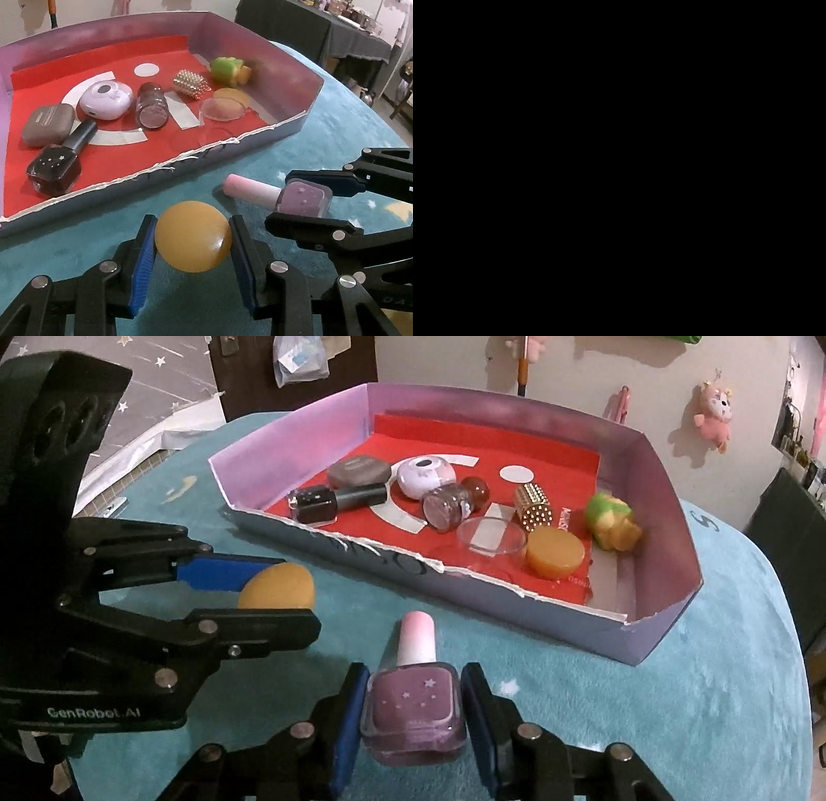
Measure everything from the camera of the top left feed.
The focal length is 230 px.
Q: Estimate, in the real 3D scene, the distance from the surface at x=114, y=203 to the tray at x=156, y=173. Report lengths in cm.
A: 4.4
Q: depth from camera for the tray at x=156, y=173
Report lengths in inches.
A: 5.5
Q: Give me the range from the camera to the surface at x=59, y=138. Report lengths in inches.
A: 6.7
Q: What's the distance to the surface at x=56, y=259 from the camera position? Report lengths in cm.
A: 12.1
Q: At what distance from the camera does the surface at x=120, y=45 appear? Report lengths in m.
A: 0.263
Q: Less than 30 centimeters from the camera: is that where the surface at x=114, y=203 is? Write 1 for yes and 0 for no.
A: 1
